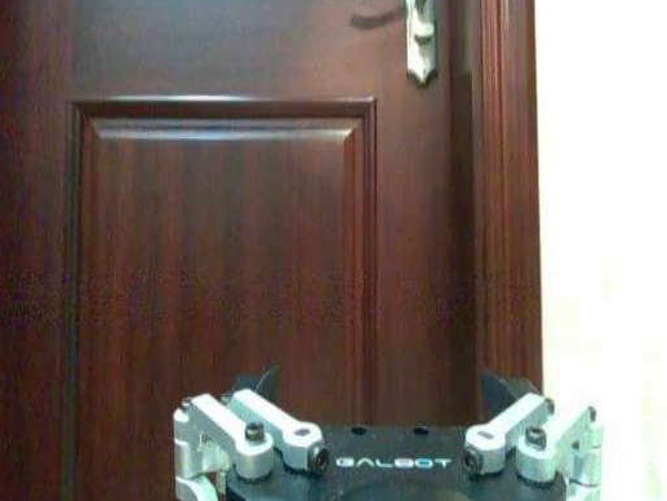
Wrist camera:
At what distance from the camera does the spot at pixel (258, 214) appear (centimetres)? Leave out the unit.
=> 62.9
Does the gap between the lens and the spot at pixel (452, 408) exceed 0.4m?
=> yep
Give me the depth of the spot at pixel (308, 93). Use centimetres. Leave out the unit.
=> 63.0
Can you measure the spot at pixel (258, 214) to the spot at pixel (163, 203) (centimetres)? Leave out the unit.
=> 14.1
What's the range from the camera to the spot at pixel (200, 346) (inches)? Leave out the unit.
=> 24.7
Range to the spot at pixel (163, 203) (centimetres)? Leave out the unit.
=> 63.2
